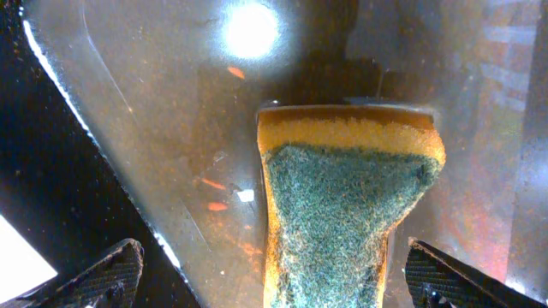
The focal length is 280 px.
How far away does the wet floor seen at [128, 94] sit from the point where this was shot?
1. 3.9 inches
2. 1.6 inches
3. 2.5 inches
=> 1
Tell me the distance between the camera and the spot at [78, 207].
1. 1.0 inches
2. 8.1 inches
3. 4.0 inches
4. 2.0 inches
=> 3
In this picture, how far from the camera is the spot at [338, 37]?
1. 1.8 inches
2. 3.3 inches
=> 2
Along the viewing direction, how far away is the spot at [72, 261]?
1. 2.6 inches
2. 8.7 inches
3. 3.9 inches
4. 5.8 inches
=> 3
How far is the spot at [491, 234] from me, looking through this camera?
1. 1.2 inches
2. 4.5 inches
3. 2.4 inches
=> 2
Can you tell if the spot at [245, 102] is more than 2 inches away from the camera?
1. No
2. Yes
=> 2
